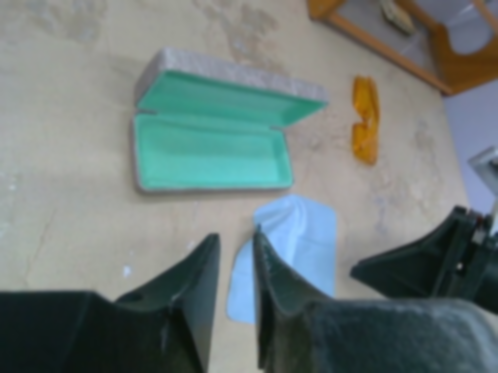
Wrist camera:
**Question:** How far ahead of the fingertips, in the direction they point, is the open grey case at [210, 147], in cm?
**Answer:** 14.0

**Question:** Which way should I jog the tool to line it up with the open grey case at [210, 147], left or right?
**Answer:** left

